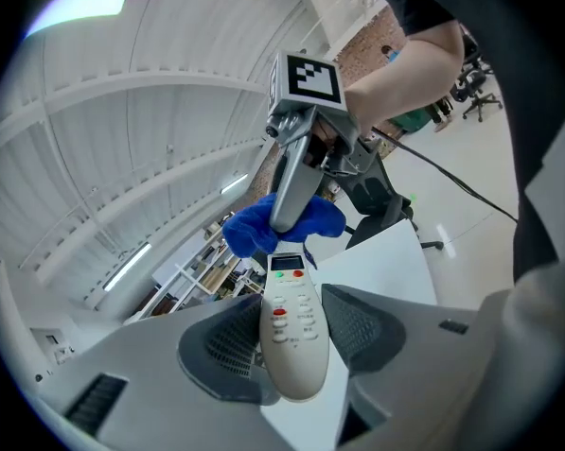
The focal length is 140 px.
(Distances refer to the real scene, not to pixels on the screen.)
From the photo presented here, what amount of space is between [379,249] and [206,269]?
3211 mm

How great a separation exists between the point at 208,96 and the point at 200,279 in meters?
3.250

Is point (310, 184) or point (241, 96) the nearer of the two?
point (310, 184)

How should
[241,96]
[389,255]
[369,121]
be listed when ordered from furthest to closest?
1. [241,96]
2. [389,255]
3. [369,121]

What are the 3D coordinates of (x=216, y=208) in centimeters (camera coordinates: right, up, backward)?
(-208.3, 51.9, -426.1)

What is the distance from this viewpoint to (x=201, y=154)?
2.406 m

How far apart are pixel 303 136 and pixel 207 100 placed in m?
2.486

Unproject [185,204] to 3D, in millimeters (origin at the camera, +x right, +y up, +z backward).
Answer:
(-2446, 495, -3193)

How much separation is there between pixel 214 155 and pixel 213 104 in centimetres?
112.1

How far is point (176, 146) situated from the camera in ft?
5.709

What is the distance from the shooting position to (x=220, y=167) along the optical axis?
339.6 cm

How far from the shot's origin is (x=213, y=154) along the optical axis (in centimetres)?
264.2

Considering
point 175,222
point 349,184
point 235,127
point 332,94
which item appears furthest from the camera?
point 175,222

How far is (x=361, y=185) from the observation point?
1.005m

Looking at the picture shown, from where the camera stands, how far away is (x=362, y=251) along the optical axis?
544 mm

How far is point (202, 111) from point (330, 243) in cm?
307.8

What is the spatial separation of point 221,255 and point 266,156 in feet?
10.956

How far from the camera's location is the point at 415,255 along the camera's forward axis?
0.323 m

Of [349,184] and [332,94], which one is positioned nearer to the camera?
[332,94]

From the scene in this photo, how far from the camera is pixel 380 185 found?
0.862m

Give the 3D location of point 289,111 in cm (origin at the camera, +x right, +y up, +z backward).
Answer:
(0.6, 11.8, -12.1)

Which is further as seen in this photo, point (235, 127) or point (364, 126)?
point (235, 127)

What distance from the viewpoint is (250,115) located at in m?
2.640
